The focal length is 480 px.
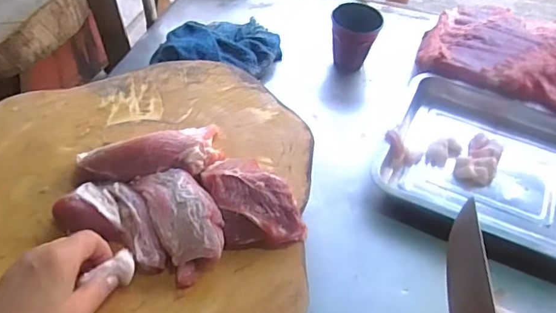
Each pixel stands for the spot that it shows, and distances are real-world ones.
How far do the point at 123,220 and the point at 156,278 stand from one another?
6.5 centimetres

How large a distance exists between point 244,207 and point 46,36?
487mm

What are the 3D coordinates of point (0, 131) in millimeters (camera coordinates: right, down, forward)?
(-310, -29, 551)

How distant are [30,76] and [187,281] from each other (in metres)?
1.203

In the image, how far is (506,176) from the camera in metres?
0.650

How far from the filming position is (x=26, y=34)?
2.338 ft

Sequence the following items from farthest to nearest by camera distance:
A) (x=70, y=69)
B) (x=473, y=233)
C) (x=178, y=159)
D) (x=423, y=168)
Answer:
(x=70, y=69) → (x=423, y=168) → (x=178, y=159) → (x=473, y=233)

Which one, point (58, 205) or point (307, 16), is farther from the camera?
point (307, 16)

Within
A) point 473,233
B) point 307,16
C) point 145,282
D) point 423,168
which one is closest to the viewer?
point 473,233

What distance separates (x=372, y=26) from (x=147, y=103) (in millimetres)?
367

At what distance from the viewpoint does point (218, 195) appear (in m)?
0.464

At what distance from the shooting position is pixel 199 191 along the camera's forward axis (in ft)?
1.506

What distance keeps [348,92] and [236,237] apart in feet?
1.383

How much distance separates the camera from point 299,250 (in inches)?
18.47

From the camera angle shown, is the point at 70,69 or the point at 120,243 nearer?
the point at 120,243

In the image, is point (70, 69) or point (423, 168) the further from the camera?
point (70, 69)

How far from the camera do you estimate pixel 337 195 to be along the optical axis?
2.113ft

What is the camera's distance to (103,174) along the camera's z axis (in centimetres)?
48.7

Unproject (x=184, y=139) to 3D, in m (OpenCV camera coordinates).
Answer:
(-0.097, -0.018, 0.504)

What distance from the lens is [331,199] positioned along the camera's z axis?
63.8 centimetres

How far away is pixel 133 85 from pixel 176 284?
0.289 m

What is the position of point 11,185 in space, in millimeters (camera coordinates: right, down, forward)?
(-272, 29, 503)

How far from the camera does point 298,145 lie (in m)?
0.564
